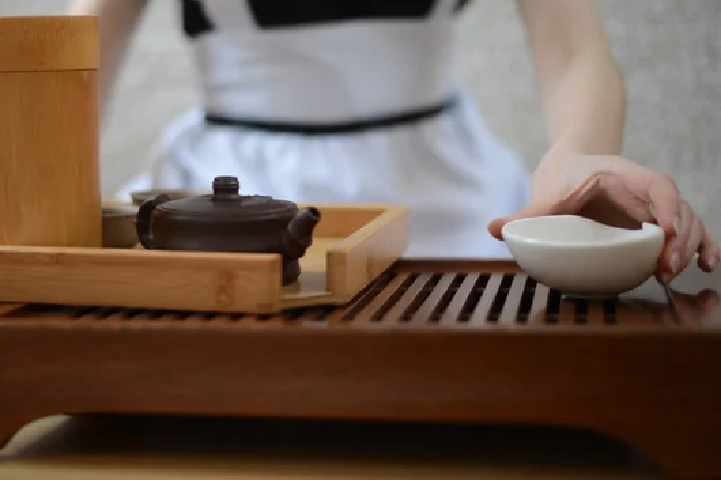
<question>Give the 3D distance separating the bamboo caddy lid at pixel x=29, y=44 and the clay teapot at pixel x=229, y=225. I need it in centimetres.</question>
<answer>16.2 cm</answer>
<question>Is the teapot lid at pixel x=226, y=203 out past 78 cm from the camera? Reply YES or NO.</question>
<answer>YES</answer>
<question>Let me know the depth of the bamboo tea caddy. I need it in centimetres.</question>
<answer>106.3 cm</answer>
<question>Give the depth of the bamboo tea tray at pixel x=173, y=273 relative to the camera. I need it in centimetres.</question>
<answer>101.9 cm</answer>
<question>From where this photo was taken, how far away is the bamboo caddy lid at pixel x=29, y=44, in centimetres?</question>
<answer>105.8 cm</answer>
